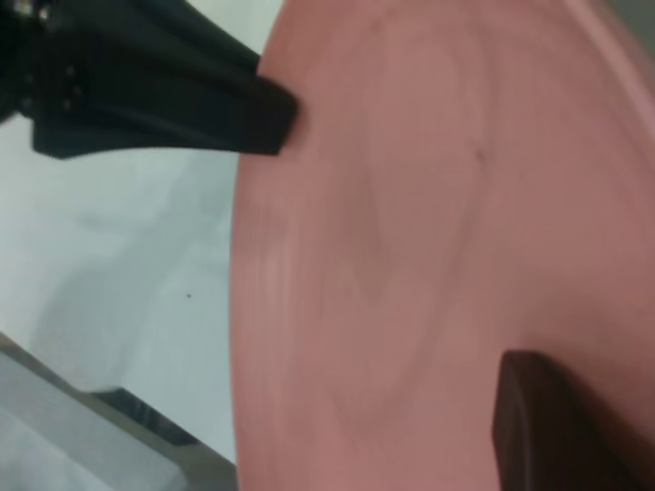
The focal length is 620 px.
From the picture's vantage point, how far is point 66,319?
0.511m

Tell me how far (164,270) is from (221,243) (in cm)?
5.8

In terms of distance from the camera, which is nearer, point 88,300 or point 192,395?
point 192,395

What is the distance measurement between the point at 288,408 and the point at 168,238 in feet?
0.823

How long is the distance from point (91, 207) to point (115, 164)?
0.138ft

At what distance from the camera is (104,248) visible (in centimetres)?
49.9

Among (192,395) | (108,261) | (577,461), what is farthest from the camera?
(108,261)

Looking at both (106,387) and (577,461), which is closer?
(577,461)

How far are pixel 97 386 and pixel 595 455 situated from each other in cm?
44.6

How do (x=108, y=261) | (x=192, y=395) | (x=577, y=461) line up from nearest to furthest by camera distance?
1. (x=577, y=461)
2. (x=192, y=395)
3. (x=108, y=261)

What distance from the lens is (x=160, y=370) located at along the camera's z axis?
1.454 ft

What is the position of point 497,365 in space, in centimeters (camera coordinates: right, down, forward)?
(4.3, 2.8, 15.3)

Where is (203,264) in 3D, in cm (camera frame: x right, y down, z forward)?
(-8.4, 1.0, 44.1)

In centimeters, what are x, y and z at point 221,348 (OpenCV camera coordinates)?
(-6.7, 6.5, 41.4)

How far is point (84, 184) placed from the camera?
526mm

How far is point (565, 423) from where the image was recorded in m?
0.098

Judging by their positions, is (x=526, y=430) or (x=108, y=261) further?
(x=108, y=261)

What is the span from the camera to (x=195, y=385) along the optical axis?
42.3 cm

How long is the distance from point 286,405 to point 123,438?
0.258 meters

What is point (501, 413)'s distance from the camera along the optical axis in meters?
0.126

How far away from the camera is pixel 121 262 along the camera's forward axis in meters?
0.484

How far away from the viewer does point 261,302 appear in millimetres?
257

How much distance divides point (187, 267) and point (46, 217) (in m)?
0.184
